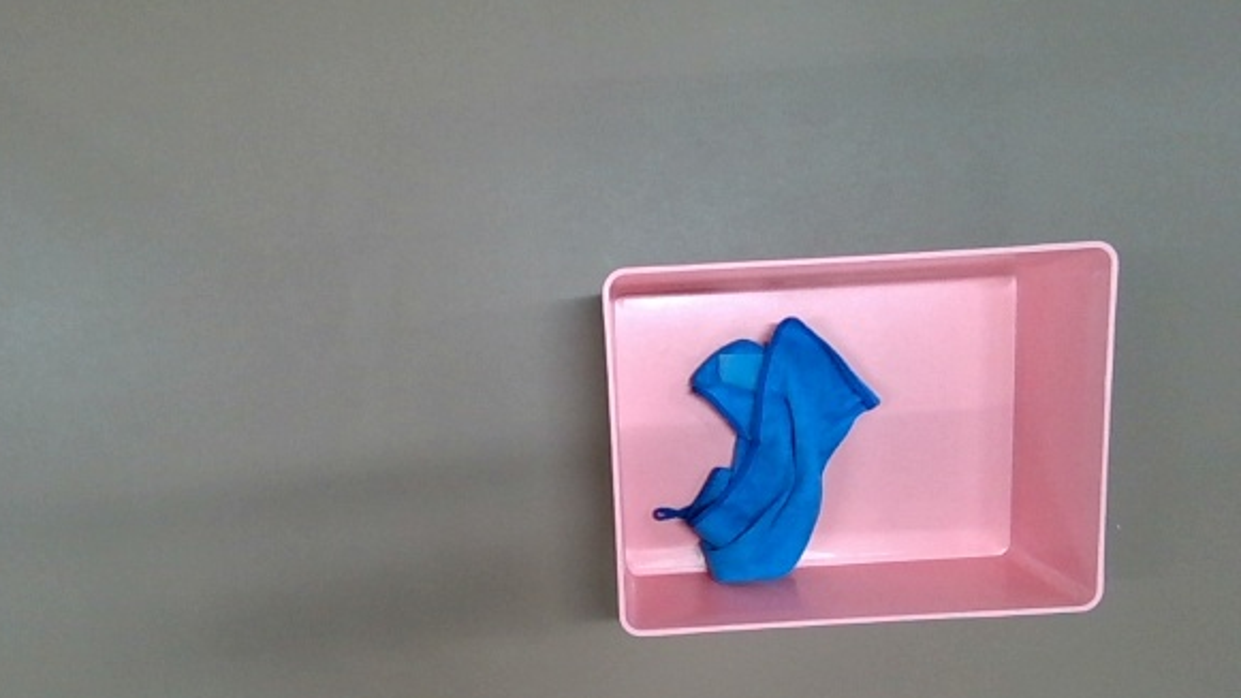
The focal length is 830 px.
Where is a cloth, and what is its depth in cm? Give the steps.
Position in the image: (787, 393)
Endpoints: (703, 551), (813, 334)
Size in the image = sqrt((813 - 703)^2 + (551 - 334)^2) = 243 px
Actual size ≈ 17.8 cm
Depth = focal length * actual size / size in the image = 830 * 17.8 / 243 = 60.8 cm
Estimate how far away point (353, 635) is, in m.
0.660
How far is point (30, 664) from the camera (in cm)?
67.1
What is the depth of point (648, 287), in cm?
58.1
